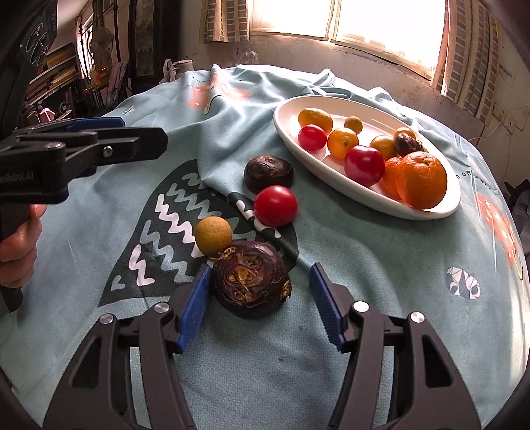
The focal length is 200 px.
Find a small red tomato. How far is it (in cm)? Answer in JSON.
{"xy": [275, 203], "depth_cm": 13.9}
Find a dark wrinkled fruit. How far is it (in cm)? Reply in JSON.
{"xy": [251, 284], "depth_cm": 10.1}
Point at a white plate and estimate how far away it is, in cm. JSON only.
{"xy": [378, 123], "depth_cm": 27.4}
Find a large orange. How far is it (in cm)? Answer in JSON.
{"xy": [422, 176], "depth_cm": 10.9}
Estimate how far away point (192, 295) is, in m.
0.086
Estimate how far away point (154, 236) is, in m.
0.143
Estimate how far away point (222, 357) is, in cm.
9.4
